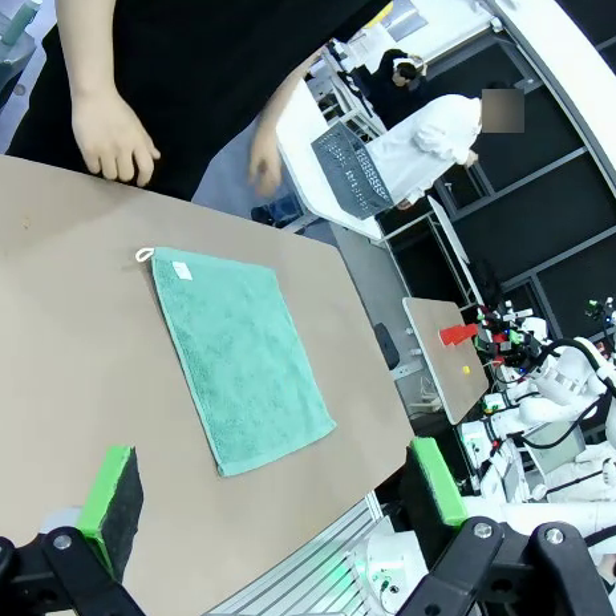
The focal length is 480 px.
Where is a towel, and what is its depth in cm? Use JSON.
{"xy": [239, 360], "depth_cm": 73.4}
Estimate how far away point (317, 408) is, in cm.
85.4
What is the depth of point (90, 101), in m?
0.54
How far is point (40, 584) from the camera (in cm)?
9.0
